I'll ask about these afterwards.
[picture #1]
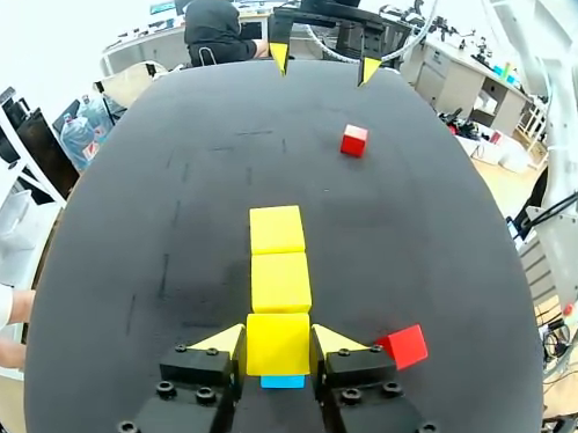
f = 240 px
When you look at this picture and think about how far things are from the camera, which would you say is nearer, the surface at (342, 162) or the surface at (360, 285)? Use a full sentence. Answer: Between the surface at (360, 285) and the surface at (342, 162), the nearer to the camera turns out to be the surface at (360, 285).
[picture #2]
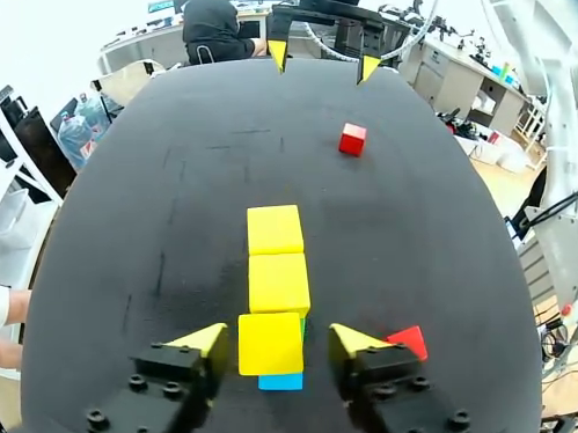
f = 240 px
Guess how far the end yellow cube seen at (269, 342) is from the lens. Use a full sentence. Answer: The distance from the camera to the end yellow cube seen at (269, 342) is 0.101m.
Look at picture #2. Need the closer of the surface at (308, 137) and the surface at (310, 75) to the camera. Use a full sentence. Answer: Between the surface at (308, 137) and the surface at (310, 75), the one that comes first in depth is the surface at (308, 137).
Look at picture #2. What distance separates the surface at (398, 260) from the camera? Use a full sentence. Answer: In camera coordinates, the surface at (398, 260) has a depth of 0.229m.
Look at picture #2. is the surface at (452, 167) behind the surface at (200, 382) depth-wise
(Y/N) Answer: Y.
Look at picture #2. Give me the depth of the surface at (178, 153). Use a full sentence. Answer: From where the picture was taken, the surface at (178, 153) is about 0.315m away.
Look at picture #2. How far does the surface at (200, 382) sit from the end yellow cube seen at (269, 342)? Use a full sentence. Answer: Measured point to point, the end yellow cube seen at (269, 342) and the surface at (200, 382) are 0.040m apart.
